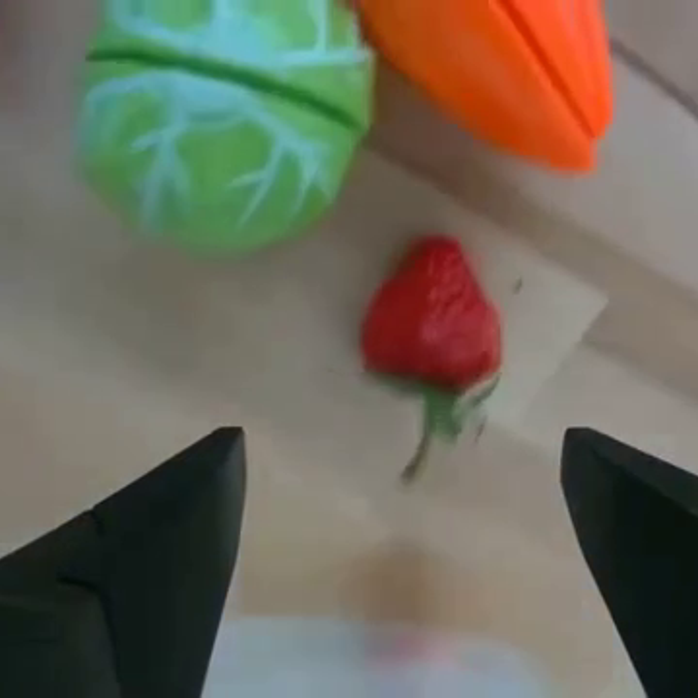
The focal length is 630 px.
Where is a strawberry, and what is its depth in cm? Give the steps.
Pixel: (431, 322)
Edge pixels: (372, 373), (502, 329)
Size in pixels = sqrt((502 - 372)**2 + (373 - 329)**2) = 137 px
Real size ~ 3.3 cm
Depth = focal length * real size / size in pixels = 630 * 3.3 / 137 = 15.2 cm
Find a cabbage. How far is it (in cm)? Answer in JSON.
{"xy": [225, 113], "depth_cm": 9.3}
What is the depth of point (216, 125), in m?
0.094
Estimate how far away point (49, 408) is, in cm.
16.5
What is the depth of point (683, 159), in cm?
14.7
